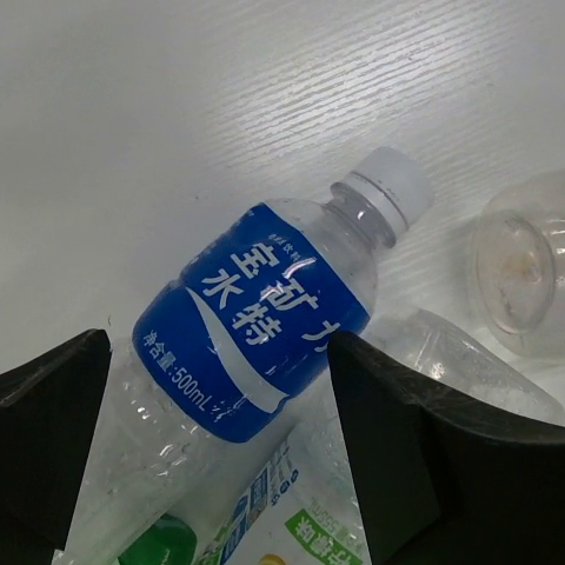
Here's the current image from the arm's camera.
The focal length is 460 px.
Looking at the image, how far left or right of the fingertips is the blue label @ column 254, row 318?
right 1.2 cm
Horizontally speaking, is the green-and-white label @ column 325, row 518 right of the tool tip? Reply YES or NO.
YES
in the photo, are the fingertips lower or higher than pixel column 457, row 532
higher
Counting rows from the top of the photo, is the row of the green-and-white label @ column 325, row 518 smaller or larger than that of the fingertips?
larger
